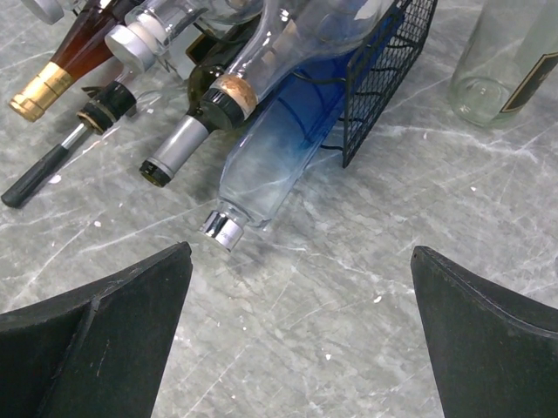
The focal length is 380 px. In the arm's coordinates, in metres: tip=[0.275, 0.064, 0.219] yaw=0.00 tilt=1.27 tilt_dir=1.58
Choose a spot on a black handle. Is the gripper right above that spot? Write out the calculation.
Black handle: pixel (30, 182)
Spot straight below the gripper: (314, 318)
Gap right in the image ~ -0.300 m
Gap up in the image ~ 0.138 m
Image right, in the arm's axes = (cos(yaw), sin(yaw)) = (cos(0.00), sin(0.00)) = (1.000, 0.000)
Image up, in the arm's axes = (-sin(yaw), cos(yaw)) = (0.000, 1.000)
Move = gap right * image right + gap up * image up = -0.300 * (1.000, 0.000) + 0.138 * (0.000, 1.000) = (-0.300, 0.138) m
Goal = tip + move = (0.275, 0.064) + (-0.300, 0.138) = (-0.025, 0.202) m
Distance to move = sqrt((-0.300)**2 + 0.138**2) = 0.330 m
Lined up (within 0.02 m)? 0.330 >= 0.02, so no
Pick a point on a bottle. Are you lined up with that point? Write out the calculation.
Bottle: pixel (526, 30)
Spot straight below the gripper: (314, 318)
Gap right in the image ~ 0.177 m
Gap up in the image ~ 0.211 m
Image right, in the arm's axes = (cos(yaw), sin(yaw)) = (cos(0.00), sin(0.00)) = (1.000, 0.000)
Image up, in the arm's axes = (-sin(yaw), cos(yaw)) = (0.000, 1.000)
Move = gap right * image right + gap up * image up = 0.177 * (1.000, 0.000) + 0.211 * (0.000, 1.000) = (0.177, 0.211) m
Goal = tip + move = (0.275, 0.064) + (0.177, 0.211) = (0.452, 0.275) m
Distance to move = sqrt(0.177**2 + 0.211**2) = 0.275 m
Lined up (within 0.02 m)? 0.275 >= 0.02, so no
